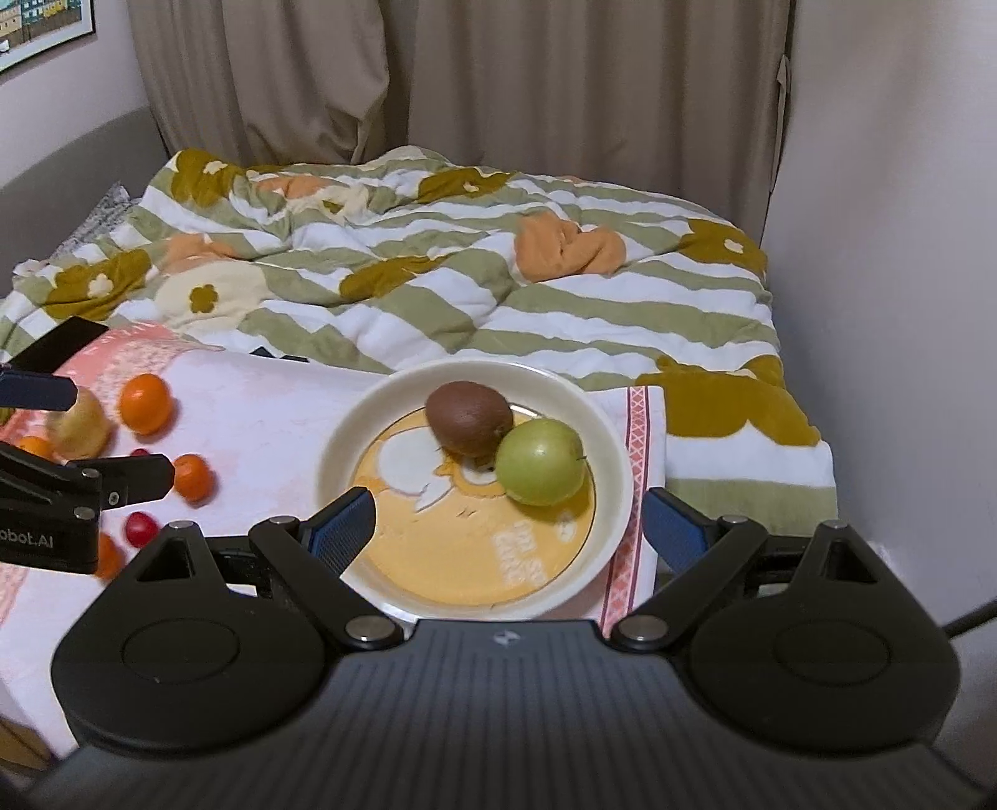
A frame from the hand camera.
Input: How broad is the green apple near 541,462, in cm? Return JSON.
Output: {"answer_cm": 5.4}
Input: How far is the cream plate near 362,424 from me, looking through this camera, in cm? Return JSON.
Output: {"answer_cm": 31.5}
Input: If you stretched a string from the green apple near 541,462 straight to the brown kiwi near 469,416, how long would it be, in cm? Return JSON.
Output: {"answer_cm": 5.8}
